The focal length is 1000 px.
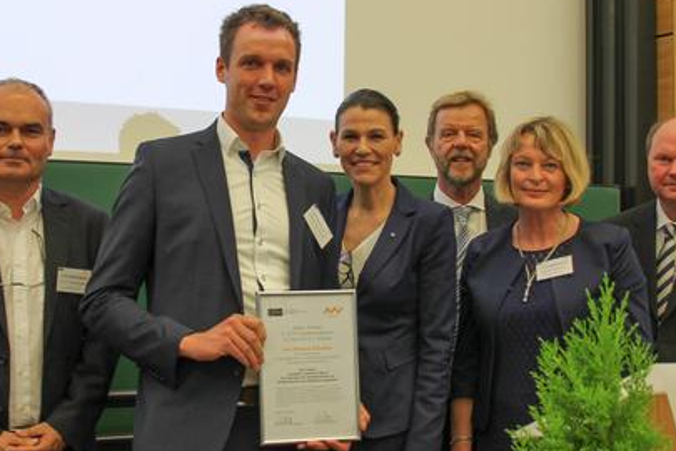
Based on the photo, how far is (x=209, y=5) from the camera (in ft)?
12.3

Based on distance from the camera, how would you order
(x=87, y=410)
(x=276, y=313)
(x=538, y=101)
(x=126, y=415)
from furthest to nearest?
(x=538, y=101)
(x=126, y=415)
(x=87, y=410)
(x=276, y=313)

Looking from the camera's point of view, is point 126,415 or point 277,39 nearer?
point 277,39

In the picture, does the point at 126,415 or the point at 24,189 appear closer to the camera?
the point at 24,189

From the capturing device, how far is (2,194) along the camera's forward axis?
8.35 feet

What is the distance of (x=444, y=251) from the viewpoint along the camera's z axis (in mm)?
2642

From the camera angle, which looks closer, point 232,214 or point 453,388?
point 232,214

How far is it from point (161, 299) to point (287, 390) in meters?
0.34

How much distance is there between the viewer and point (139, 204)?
2.19 metres

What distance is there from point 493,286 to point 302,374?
28.8 inches

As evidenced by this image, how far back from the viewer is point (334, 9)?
414cm

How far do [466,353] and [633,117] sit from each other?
7.72ft

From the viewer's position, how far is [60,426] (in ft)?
8.03

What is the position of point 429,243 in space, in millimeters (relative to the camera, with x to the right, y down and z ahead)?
(239, 45, 2630)

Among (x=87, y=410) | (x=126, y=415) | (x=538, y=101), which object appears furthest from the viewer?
(x=538, y=101)

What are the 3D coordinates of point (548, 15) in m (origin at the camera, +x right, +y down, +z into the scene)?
(1.00, -1.00, 4.80)

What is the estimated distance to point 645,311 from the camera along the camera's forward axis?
2669mm

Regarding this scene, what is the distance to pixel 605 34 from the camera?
188 inches

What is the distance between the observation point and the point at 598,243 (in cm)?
265

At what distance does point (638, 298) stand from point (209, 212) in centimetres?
120

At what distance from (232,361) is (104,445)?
1.14m

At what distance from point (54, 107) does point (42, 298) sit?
115 centimetres

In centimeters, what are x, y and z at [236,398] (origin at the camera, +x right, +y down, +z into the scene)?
(-22, 37, 211)
